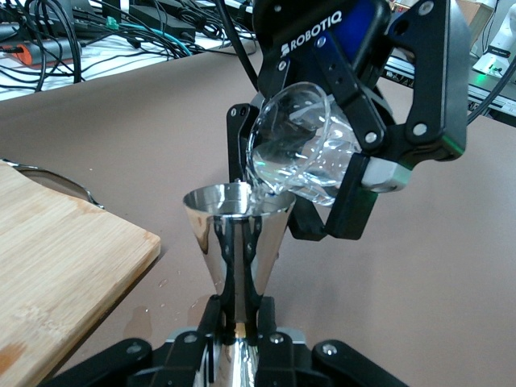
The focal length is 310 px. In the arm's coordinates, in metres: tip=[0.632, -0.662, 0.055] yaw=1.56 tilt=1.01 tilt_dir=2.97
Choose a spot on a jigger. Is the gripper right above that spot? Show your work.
Jigger: at (237, 234)
Where the gripper would land: (241, 315)
Offset right in the picture: about -0.014 m
Offset up in the picture: about -0.004 m
Picture right, in the arm's axes = (cos(yaw), sin(yaw)) = (cos(1.56), sin(1.56)) = (0.011, 1.000)
Picture up, in the arm's axes = (-sin(yaw), cos(yaw)) = (-1.000, 0.011)
Move = offset right * picture right + offset up * picture up = -0.014 * (0.011, 1.000) + (-0.004) * (-1.000, 0.011) = (0.004, -0.014) m
New position = tip + move = (0.632, -0.662) + (0.004, -0.014) = (0.636, -0.676) m
Distance to move = sqrt(0.004^2 + (-0.014)^2) = 0.015 m
Lined up (within 0.02 m)? 0.015 < 0.02, so yes
